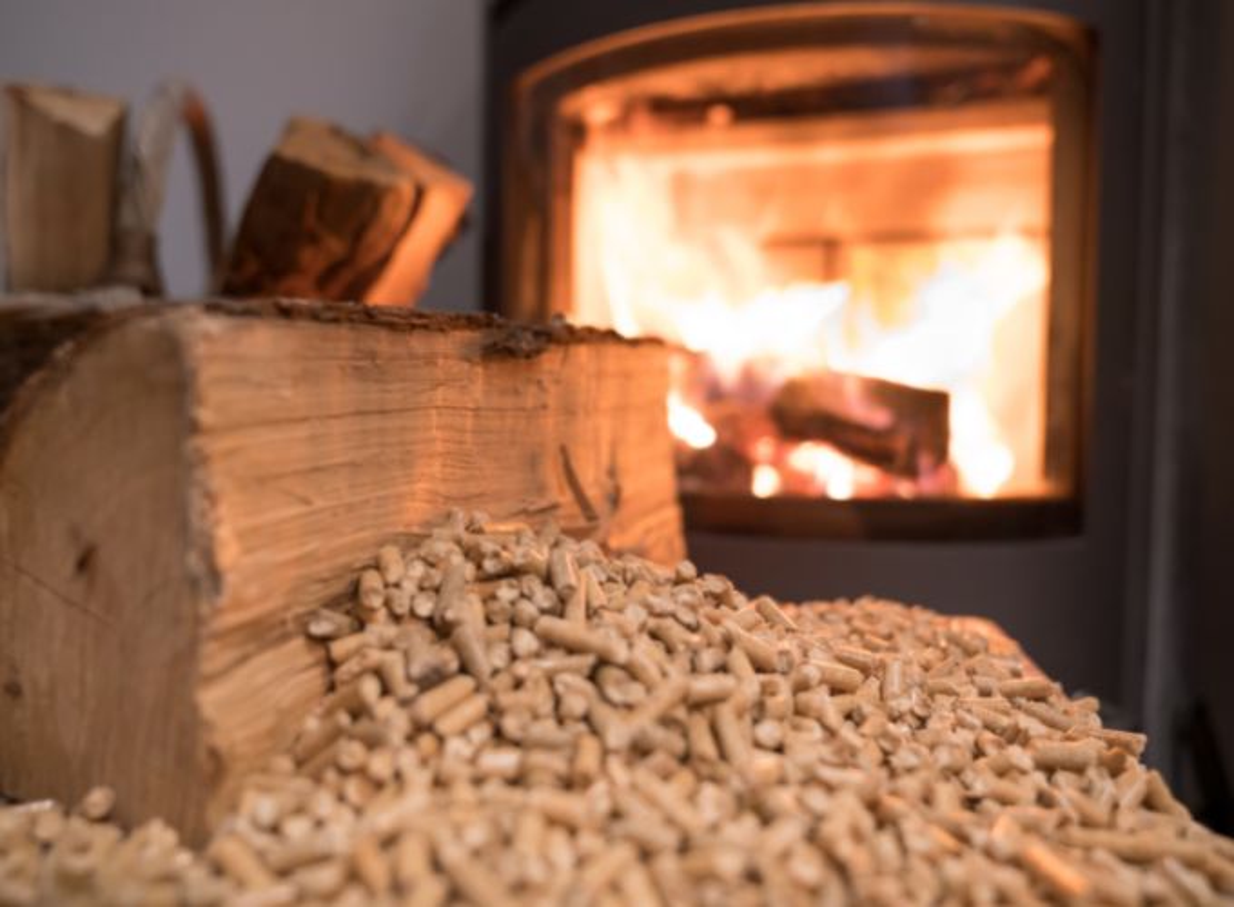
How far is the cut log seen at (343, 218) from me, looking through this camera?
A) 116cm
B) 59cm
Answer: A
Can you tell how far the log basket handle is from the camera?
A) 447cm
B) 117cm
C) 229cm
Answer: B
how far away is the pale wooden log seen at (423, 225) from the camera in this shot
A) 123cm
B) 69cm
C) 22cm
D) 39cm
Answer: A
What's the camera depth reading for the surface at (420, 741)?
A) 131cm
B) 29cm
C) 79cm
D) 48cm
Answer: C
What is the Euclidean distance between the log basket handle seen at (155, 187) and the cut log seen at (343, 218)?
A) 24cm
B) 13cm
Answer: B
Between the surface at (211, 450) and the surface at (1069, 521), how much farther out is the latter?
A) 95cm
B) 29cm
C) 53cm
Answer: C
